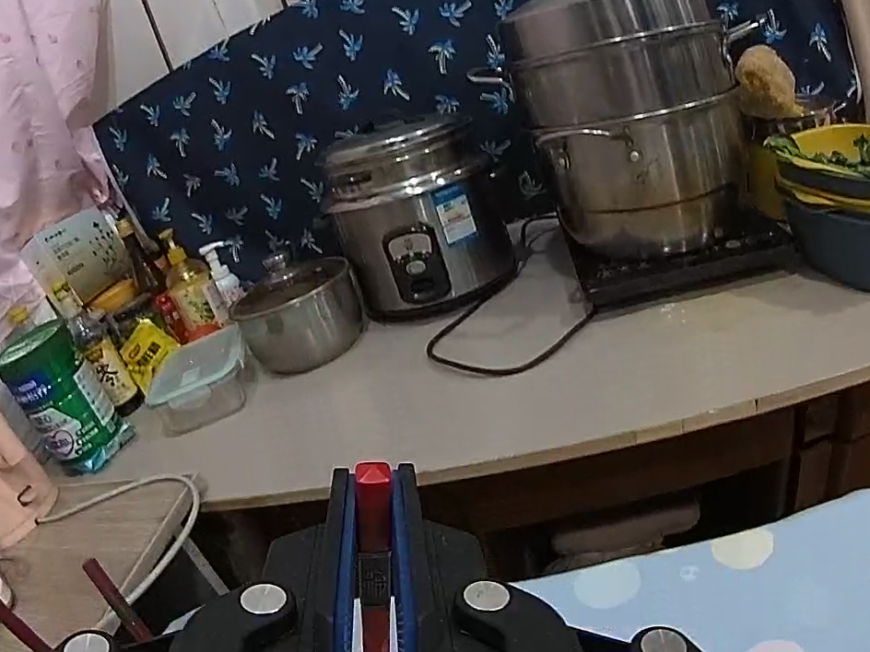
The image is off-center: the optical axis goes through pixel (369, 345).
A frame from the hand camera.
With axes x right, y down, z forward, give the vector in millimetres that goes from the camera to the rice cooker. (44, -184, 716)
